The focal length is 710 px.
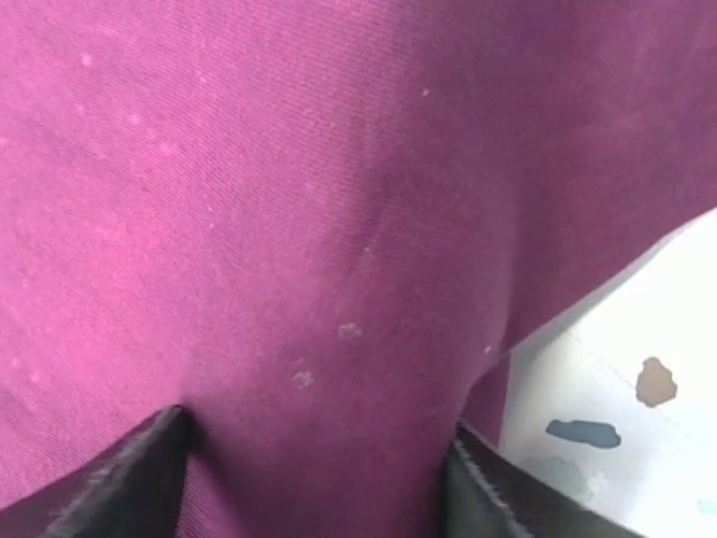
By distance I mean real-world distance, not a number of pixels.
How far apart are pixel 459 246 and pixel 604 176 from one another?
0.034 meters

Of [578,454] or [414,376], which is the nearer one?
[414,376]

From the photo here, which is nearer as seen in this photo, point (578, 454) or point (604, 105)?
point (604, 105)

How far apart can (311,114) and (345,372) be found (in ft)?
0.140

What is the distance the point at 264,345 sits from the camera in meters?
0.121

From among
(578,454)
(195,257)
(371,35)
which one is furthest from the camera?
(578,454)

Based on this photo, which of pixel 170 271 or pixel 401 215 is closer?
pixel 401 215

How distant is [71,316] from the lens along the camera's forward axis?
0.153m

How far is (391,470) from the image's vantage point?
11.9 centimetres

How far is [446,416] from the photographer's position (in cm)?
12.0

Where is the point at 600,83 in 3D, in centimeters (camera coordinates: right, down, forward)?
(4.2, -3.2, 12.5)

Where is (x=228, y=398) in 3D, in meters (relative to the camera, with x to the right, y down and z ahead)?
(-0.024, 0.023, 0.126)

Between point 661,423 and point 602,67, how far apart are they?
7.8 cm

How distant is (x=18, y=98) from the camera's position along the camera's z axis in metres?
0.151

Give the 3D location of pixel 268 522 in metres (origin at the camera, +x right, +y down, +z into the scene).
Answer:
(-0.016, 0.046, 0.126)

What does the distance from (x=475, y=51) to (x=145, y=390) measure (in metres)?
0.091

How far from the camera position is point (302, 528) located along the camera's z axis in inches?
4.85

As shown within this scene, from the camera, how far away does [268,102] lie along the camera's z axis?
120 millimetres

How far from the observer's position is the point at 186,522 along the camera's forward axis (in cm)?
13.6

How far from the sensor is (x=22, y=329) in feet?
0.524

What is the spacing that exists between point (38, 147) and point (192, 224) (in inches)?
1.80

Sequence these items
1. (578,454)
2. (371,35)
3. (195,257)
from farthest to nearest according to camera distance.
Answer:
1. (578,454)
2. (195,257)
3. (371,35)
